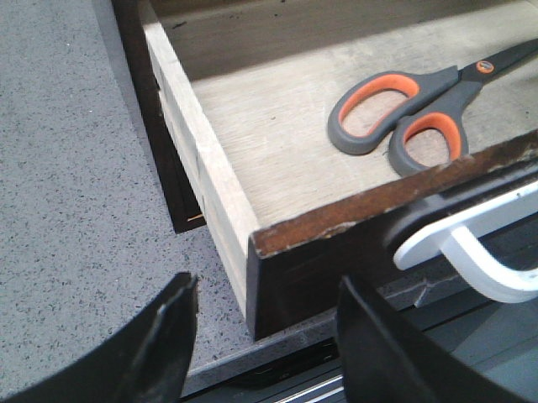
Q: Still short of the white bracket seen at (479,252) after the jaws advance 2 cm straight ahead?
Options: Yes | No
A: Yes
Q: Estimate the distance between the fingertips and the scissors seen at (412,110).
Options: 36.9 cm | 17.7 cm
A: 17.7 cm
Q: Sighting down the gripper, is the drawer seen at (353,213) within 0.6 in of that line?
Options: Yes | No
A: No
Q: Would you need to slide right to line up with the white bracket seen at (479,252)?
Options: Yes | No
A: Yes
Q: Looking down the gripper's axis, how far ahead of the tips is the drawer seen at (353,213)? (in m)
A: 0.017 m.
